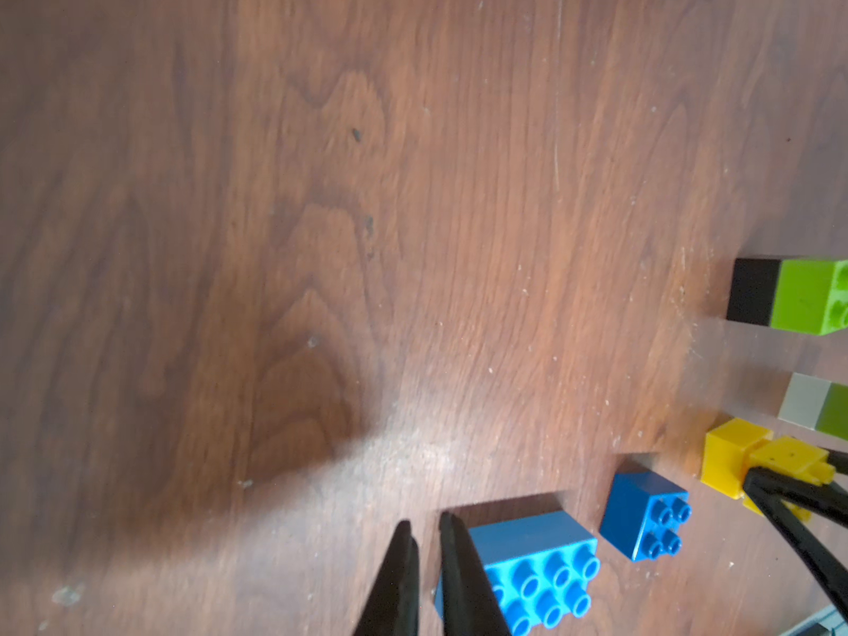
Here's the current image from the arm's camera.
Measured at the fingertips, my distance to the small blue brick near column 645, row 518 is 12.2 centimeters.
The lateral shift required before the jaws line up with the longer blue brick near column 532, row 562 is 3.7 centimeters right.
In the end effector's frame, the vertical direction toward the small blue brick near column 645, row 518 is down.
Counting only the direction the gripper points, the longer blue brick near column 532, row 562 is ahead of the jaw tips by 2.0 centimeters.
